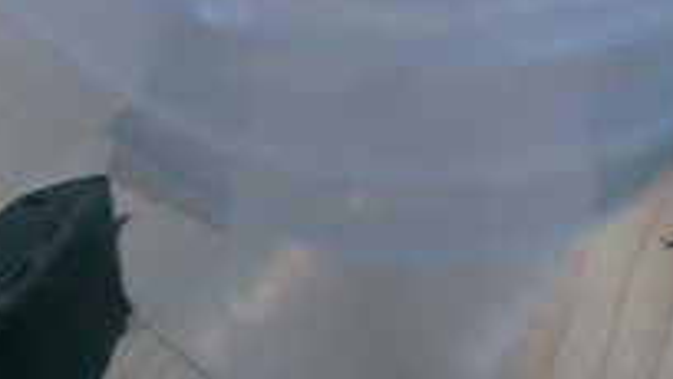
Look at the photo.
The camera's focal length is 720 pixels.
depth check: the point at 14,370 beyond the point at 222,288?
No
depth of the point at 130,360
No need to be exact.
6 inches
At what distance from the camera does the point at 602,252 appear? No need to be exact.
6 inches
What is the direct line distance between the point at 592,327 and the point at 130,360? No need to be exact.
4 inches
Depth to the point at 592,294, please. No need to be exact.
6 inches
